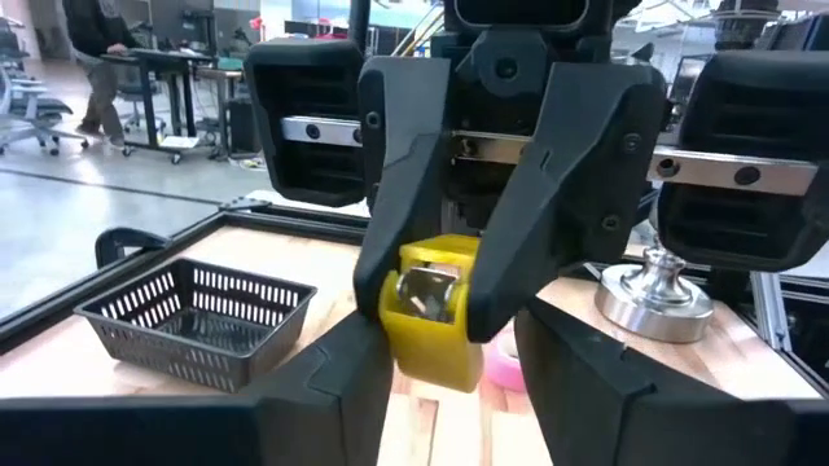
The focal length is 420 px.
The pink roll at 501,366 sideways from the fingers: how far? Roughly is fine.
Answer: Right by 6 cm.
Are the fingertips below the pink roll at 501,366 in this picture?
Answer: No.
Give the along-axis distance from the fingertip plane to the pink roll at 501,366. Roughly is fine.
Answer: 21 cm.
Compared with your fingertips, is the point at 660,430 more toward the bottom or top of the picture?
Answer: Bottom.
